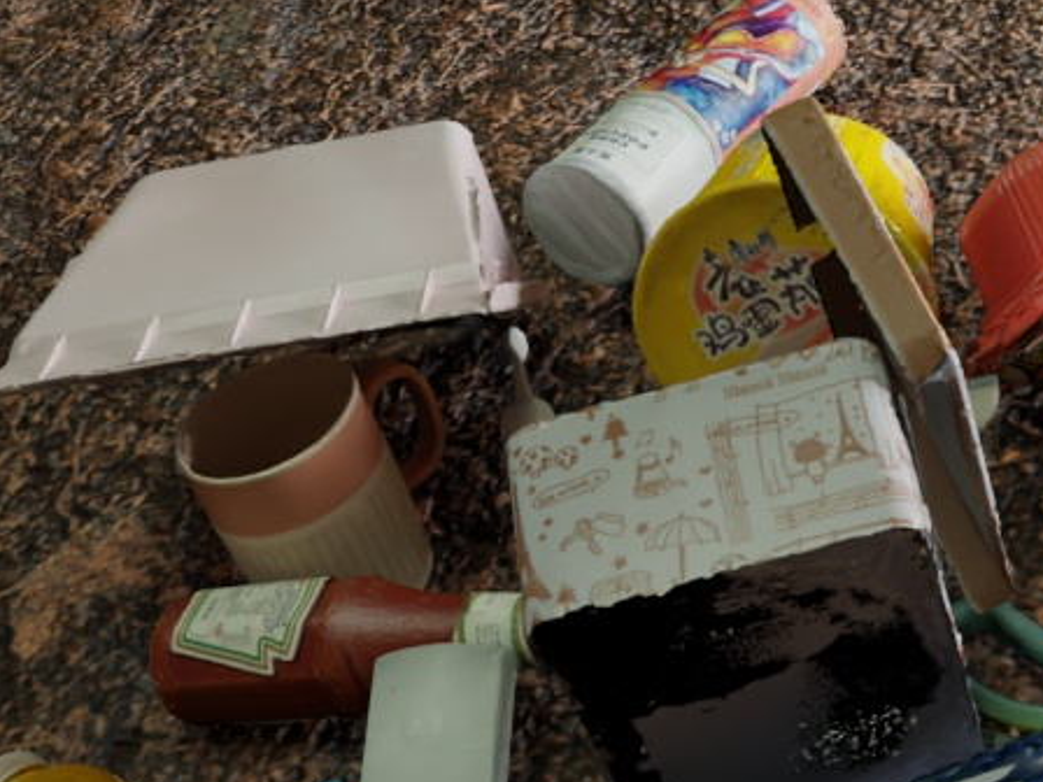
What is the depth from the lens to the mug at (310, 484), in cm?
95.4
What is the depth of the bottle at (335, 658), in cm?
88.2
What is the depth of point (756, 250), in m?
0.92
